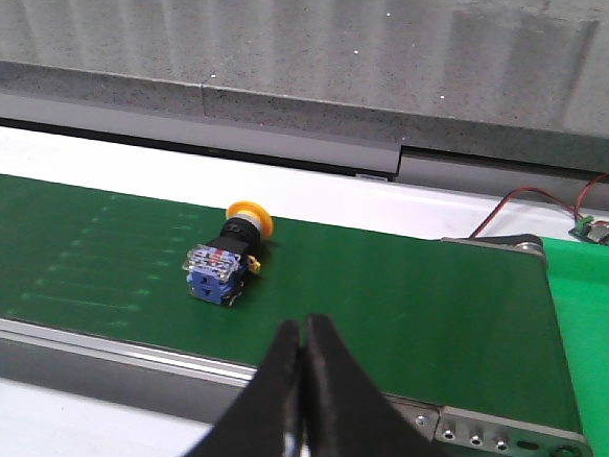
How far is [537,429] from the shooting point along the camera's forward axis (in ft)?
0.937

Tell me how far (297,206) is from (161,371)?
267 millimetres

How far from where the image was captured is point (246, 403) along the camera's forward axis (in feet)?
0.259

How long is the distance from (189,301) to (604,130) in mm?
433

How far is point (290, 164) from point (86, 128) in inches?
10.45

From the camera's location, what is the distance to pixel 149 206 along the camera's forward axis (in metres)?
0.434

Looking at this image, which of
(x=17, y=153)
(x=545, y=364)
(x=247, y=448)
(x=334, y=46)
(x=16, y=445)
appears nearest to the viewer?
(x=247, y=448)

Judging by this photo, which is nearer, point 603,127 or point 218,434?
point 218,434

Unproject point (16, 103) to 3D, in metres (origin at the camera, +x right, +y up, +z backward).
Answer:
(-0.362, 0.157, -0.645)

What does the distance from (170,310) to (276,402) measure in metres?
0.283

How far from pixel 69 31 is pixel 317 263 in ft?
1.750

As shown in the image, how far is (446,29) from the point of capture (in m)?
0.752

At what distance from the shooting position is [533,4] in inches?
34.35

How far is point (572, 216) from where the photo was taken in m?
0.553

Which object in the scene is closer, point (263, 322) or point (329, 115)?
point (263, 322)

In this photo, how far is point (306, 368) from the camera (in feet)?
0.301

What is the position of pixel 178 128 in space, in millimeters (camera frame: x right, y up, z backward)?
(-153, 121, -620)

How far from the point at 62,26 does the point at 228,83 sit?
306 mm

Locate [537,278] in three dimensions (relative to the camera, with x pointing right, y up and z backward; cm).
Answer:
(17.0, -3.6, -38.2)

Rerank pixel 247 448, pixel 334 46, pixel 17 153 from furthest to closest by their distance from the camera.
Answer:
pixel 334 46
pixel 17 153
pixel 247 448

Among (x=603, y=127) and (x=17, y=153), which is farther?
(x=17, y=153)

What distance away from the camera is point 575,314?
44.3 centimetres

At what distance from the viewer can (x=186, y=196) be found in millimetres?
566
